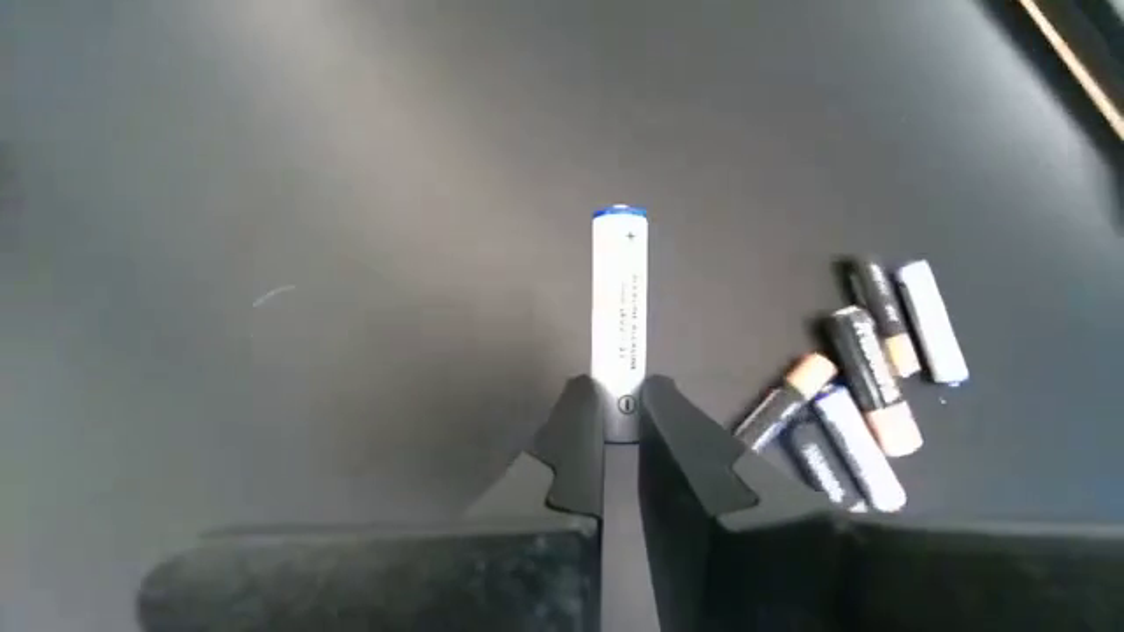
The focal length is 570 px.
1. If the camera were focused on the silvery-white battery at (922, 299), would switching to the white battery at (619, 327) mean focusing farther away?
No.
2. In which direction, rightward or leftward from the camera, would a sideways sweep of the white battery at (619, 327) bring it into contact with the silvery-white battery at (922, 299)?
Rightward.
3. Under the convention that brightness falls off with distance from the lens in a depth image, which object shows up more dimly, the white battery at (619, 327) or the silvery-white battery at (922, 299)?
The silvery-white battery.
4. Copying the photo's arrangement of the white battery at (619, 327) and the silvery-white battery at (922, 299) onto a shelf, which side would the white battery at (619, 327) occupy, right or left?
Left.
